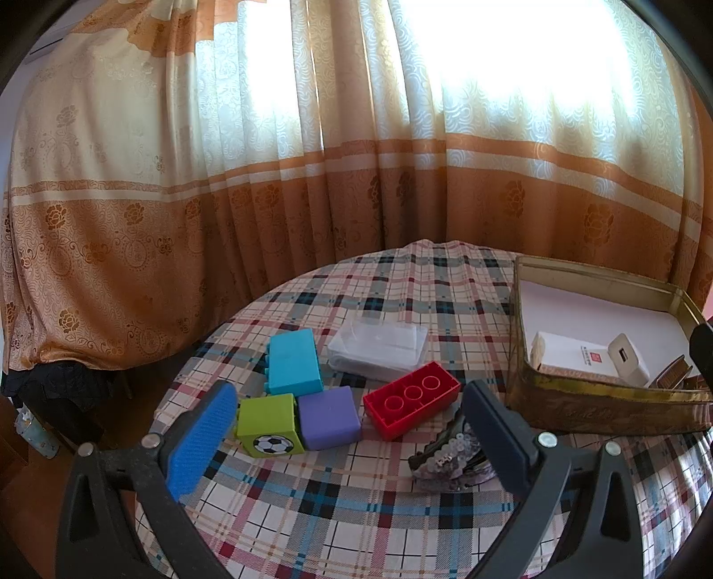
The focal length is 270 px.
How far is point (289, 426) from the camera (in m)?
0.152
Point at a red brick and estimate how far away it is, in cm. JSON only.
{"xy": [412, 399], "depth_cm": 17.1}
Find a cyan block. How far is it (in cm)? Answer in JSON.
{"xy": [294, 362], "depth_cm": 20.1}
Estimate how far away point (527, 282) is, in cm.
28.0
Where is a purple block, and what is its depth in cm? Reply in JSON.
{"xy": [329, 417], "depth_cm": 16.9}
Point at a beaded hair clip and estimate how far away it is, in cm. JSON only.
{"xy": [450, 459], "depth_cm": 11.9}
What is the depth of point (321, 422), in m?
0.165
